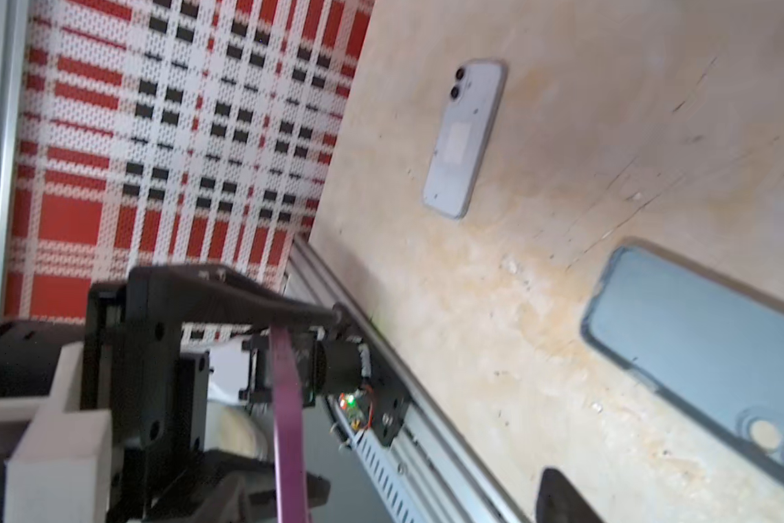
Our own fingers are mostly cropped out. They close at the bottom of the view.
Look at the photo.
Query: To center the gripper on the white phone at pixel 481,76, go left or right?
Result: Right.
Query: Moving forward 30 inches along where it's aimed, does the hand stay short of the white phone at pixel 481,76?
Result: No.
